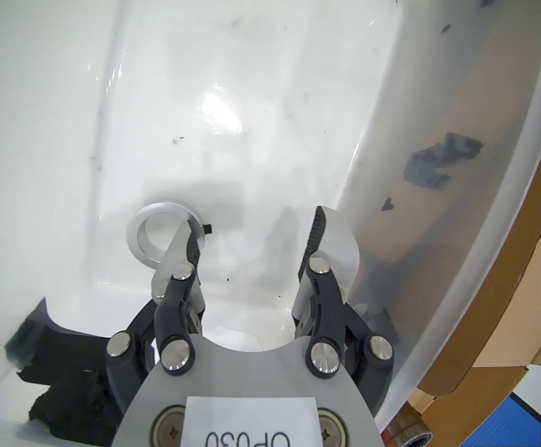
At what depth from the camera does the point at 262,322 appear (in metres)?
0.18

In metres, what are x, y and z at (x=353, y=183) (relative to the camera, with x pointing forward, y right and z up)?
(0.154, 0.075, 0.030)

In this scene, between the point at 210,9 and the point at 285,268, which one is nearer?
the point at 210,9

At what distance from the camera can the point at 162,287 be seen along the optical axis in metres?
0.09

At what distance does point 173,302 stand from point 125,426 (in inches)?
1.34

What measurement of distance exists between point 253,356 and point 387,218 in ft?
0.37

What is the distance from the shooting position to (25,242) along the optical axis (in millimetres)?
136

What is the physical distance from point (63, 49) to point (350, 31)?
17.8 cm

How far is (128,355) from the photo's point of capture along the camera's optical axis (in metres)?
0.07

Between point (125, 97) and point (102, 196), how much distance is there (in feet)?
0.21

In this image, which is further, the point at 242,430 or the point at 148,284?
the point at 148,284

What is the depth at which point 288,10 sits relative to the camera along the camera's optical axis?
0.12m

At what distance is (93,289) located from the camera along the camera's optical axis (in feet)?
0.50

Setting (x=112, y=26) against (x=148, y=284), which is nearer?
(x=112, y=26)

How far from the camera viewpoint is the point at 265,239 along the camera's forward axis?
159 mm

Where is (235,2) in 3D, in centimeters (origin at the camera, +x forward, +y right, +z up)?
(11.4, -1.1, 13.4)

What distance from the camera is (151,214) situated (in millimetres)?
138

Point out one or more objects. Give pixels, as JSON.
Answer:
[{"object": "silver ring", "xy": [133, 235]}]
